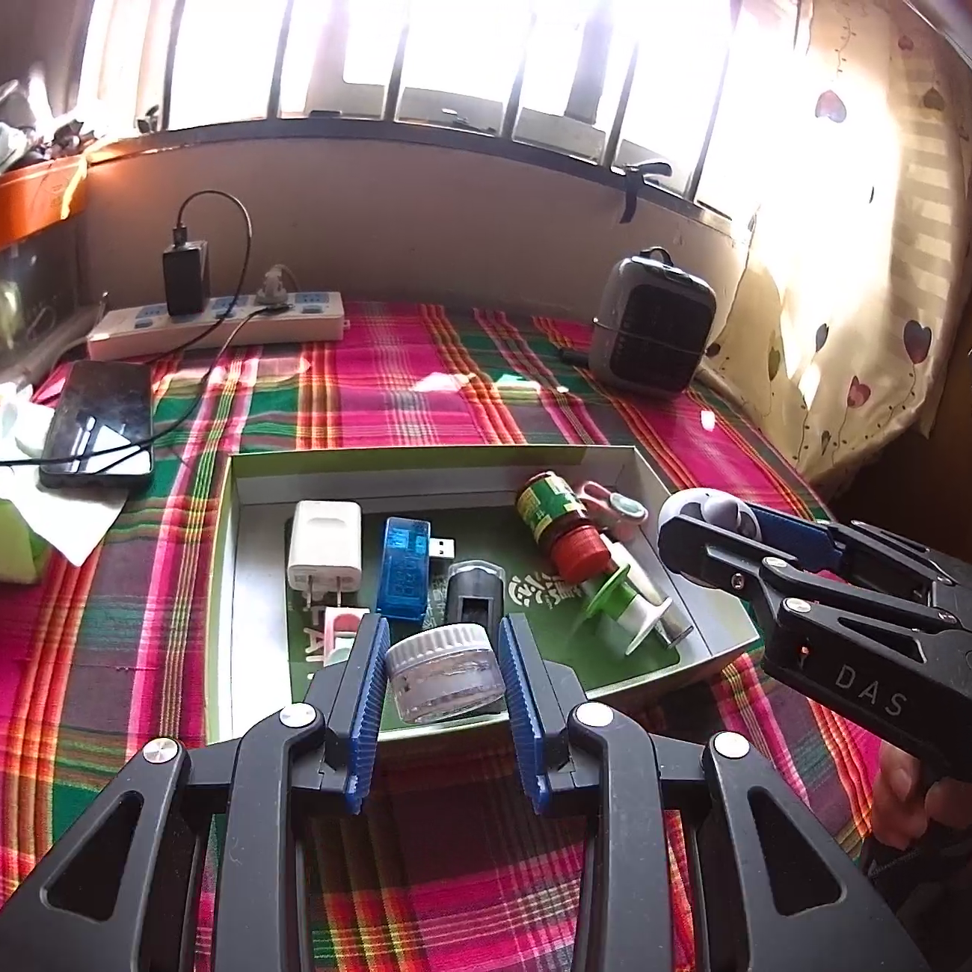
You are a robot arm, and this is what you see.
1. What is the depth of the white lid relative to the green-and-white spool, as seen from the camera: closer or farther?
closer
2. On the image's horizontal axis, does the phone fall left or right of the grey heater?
left
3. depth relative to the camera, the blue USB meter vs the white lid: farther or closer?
farther
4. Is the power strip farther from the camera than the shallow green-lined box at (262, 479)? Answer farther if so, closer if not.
farther
